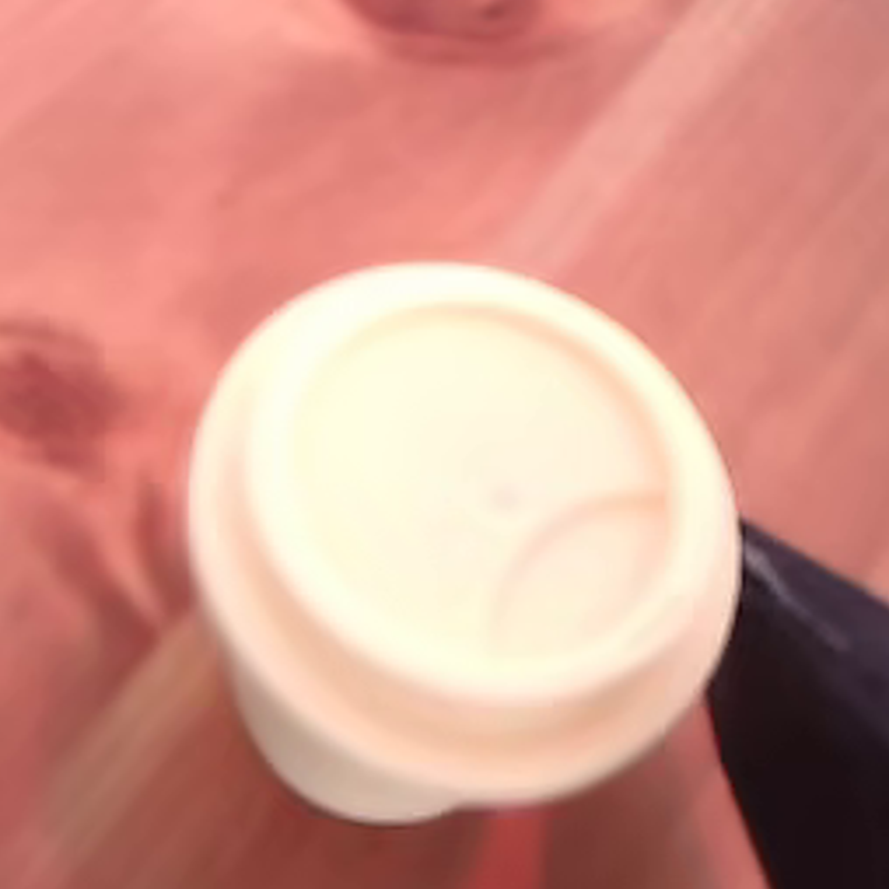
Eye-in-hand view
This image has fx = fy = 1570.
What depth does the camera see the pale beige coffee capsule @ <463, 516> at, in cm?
10.0 centimeters, roughly.
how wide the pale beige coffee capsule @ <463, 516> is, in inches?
I'd put it at 1.4 inches.
